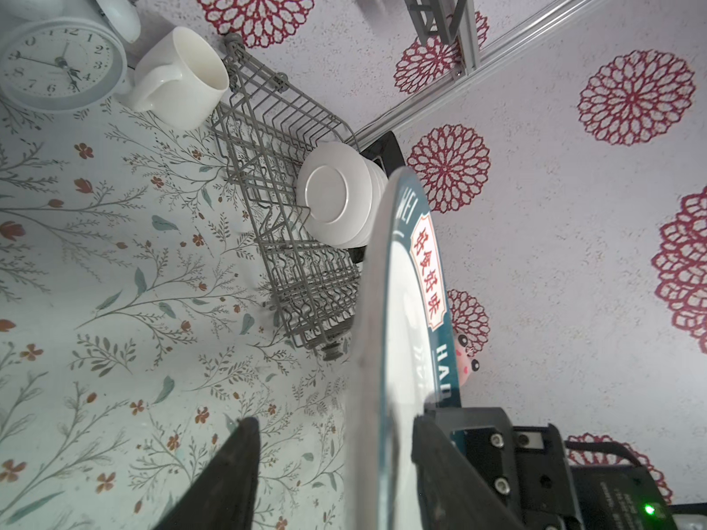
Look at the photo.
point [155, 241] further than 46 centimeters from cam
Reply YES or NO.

NO

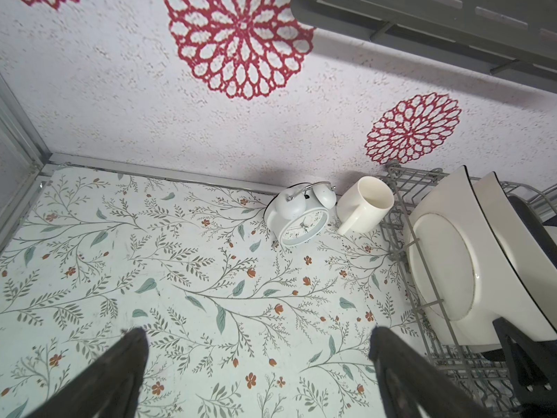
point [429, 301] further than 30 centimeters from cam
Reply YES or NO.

YES

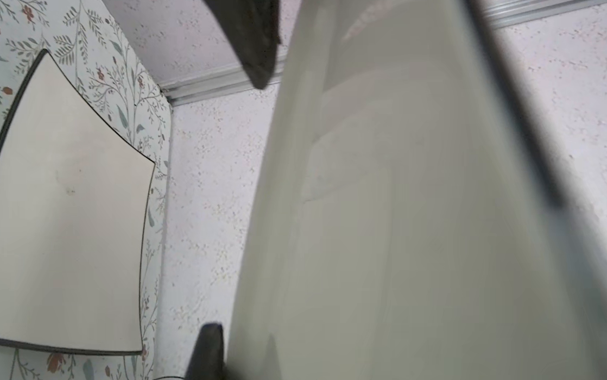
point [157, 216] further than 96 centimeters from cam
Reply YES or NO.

NO

